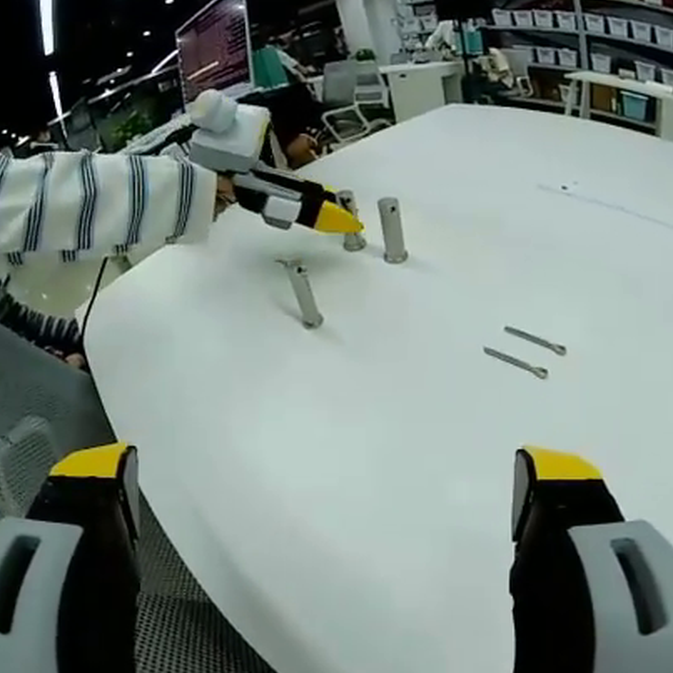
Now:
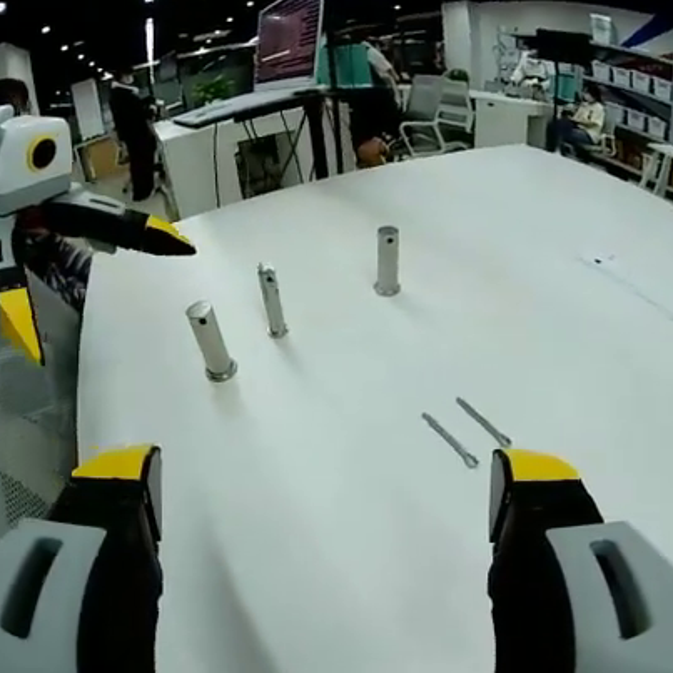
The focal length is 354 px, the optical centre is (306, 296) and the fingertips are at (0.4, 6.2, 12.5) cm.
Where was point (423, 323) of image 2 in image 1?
[441, 276]
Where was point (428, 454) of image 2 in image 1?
[502, 379]
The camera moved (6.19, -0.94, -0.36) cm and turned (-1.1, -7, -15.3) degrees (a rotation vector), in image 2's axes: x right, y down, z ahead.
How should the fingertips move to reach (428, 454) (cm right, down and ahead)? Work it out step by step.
In image 1: (502, 379)
Lens distortion: too large to triangulate
Depth ≈ 19.7 cm
Right of the camera ≈ 7.6 cm
Down from the camera ≈ 9.9 cm
From the fingertips = (right, down, depth) - fingertips = (7.6, 9.9, 19.7) - (0.4, 6.2, 12.5) = (7.2, 3.7, 7.2) cm
Would the fingertips close on that exact spot? no
